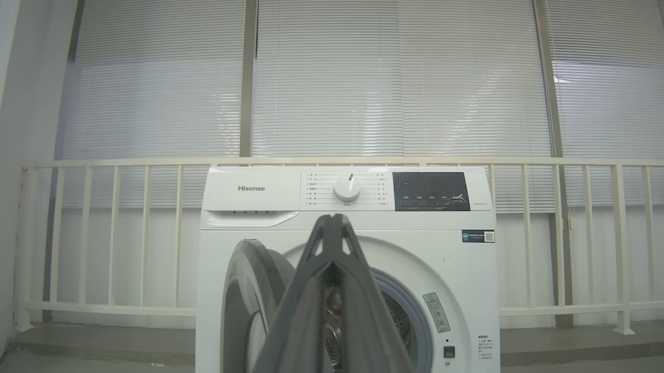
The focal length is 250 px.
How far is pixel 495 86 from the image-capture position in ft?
4.659

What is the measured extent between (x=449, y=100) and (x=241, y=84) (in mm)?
1183

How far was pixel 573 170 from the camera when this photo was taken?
1349 mm

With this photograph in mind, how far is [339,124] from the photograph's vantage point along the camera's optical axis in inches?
55.09

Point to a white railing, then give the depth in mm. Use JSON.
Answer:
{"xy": [104, 233], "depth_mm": 1265}

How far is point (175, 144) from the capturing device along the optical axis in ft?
4.481

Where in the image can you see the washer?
[347,248]

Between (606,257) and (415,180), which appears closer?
(415,180)

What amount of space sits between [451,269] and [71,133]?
2018mm

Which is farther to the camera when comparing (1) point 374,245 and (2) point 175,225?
(2) point 175,225

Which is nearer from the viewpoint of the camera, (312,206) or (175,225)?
(312,206)

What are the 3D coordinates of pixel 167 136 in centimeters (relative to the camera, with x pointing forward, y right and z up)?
(136.9, -92.4, 35.3)

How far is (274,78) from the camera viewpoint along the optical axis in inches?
55.97

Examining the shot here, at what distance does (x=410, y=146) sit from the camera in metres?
1.389

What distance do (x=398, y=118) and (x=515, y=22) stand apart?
96.9cm

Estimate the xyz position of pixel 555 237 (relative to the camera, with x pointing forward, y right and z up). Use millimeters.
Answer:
(1392, 1267, -213)

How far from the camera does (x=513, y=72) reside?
142.8 centimetres

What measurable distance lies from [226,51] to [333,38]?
62.7 cm

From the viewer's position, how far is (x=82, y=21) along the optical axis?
1.438 metres
